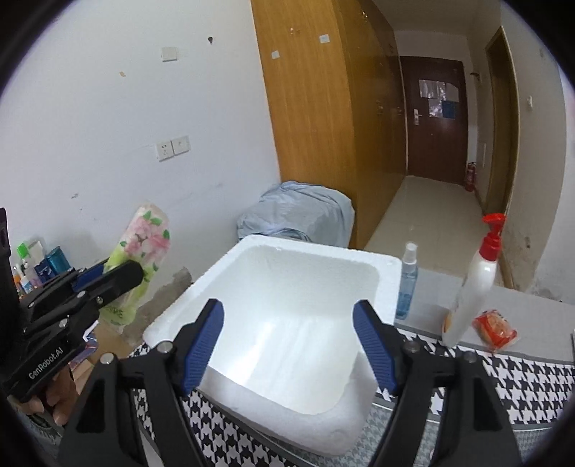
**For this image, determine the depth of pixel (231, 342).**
roughly 9.4 inches

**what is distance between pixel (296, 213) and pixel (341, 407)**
roughly 45.3 inches

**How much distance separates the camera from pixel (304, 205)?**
roughly 50.5 inches

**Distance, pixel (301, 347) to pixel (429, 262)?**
roughly 62.8 inches

